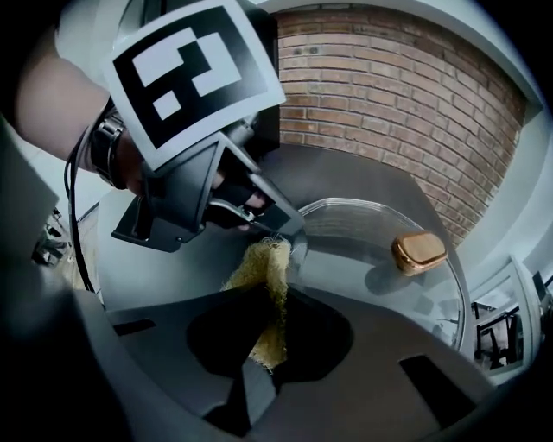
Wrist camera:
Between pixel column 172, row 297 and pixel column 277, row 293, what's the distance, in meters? roughly 0.127 m
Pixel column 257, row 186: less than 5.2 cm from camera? no
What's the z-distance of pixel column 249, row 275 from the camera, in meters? It's 0.098 m away.
